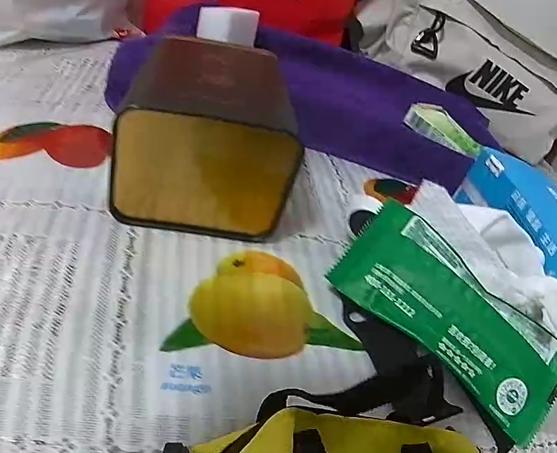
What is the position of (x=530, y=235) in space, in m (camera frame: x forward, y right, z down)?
(0.246, 0.161, -0.004)

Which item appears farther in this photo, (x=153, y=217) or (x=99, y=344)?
(x=153, y=217)

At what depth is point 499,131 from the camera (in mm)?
521

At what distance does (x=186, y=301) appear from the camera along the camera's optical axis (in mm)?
172

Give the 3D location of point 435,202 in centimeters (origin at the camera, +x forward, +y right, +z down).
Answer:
(20.6, 7.7, -1.5)

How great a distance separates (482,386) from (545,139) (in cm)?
51.6

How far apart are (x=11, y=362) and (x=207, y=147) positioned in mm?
114

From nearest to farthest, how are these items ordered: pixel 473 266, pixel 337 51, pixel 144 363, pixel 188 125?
pixel 144 363, pixel 188 125, pixel 473 266, pixel 337 51

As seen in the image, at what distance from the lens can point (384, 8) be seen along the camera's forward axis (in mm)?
483

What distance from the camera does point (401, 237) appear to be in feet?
0.645

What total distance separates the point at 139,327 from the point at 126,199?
0.065m

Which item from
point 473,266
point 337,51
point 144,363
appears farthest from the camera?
point 337,51

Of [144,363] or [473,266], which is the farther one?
[473,266]

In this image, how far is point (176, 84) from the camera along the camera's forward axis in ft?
0.615

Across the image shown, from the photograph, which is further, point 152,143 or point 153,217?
point 153,217

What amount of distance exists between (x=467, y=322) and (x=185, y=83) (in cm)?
16.5

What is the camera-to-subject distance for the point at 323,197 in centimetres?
26.7

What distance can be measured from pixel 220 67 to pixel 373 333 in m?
0.152

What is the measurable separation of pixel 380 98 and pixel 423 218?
29.5cm

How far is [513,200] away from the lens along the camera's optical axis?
0.267 metres

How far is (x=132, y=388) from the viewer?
0.438 feet

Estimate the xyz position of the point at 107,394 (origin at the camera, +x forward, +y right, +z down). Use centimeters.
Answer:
(12.8, -5.7, 5.4)

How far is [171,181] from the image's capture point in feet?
0.617
